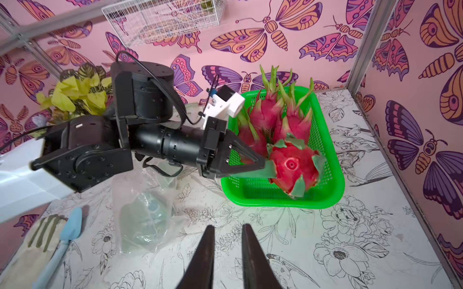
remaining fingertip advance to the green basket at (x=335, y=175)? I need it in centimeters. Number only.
22.3

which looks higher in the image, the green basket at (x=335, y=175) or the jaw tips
the green basket at (x=335, y=175)

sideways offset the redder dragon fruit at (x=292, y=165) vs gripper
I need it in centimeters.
right: 10.6

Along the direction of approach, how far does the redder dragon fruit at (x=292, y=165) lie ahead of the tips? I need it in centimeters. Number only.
16.1

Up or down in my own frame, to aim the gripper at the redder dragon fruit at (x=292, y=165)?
down

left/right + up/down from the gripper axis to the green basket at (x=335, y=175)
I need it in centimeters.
right: 23.1, then down: 12.9

